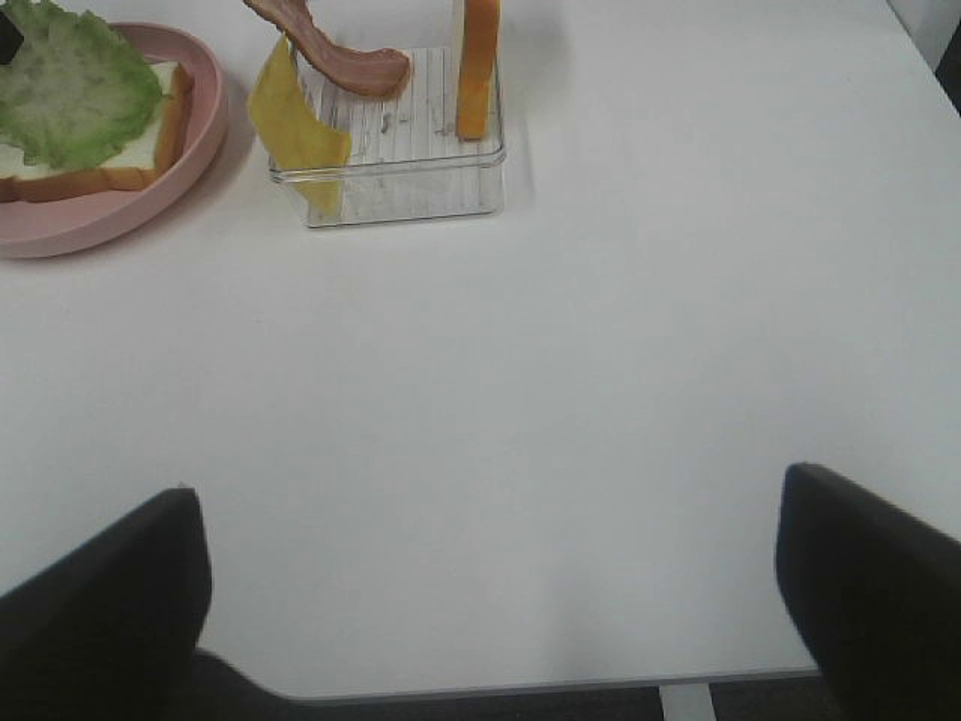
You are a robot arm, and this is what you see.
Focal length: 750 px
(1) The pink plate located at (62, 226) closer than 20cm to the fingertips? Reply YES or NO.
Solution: NO.
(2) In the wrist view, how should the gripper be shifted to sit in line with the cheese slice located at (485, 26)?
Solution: Right by 1.1cm, up by 8.2cm.
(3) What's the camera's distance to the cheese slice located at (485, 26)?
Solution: 41.8cm.
